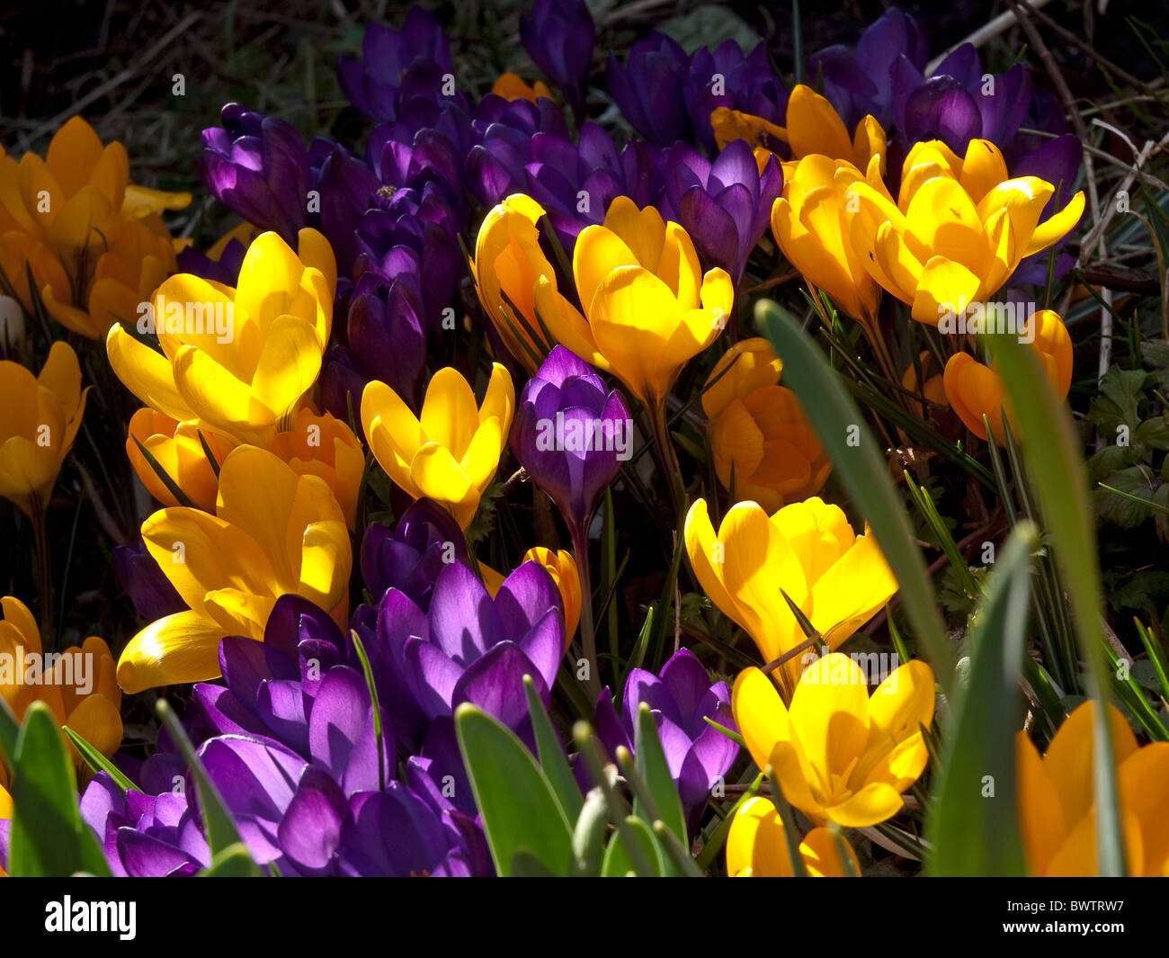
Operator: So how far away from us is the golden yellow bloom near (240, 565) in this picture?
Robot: 16.7 in
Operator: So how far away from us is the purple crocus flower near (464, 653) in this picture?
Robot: 15.4 in
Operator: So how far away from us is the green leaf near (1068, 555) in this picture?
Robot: 10.9 in
